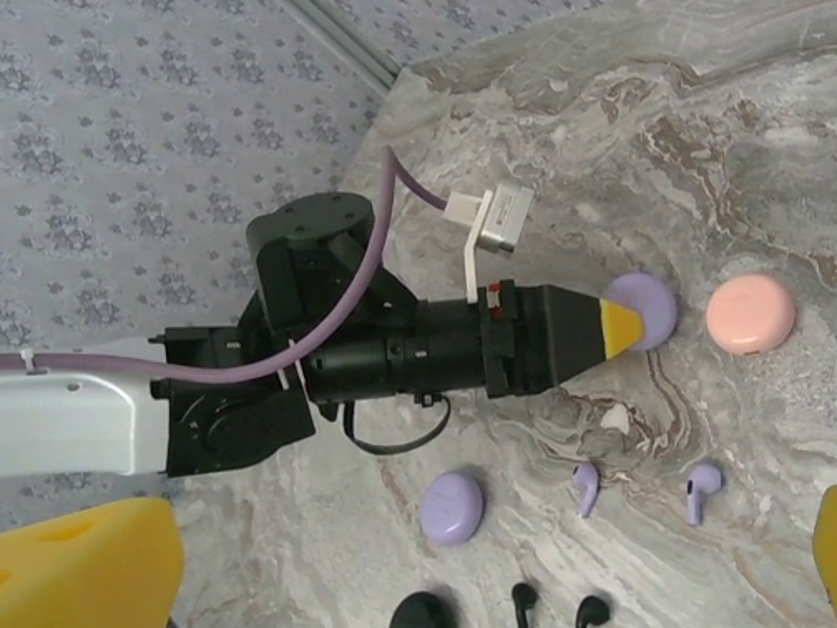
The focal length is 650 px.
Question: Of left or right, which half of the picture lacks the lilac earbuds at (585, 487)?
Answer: Left.

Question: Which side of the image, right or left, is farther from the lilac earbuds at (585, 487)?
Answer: Left.

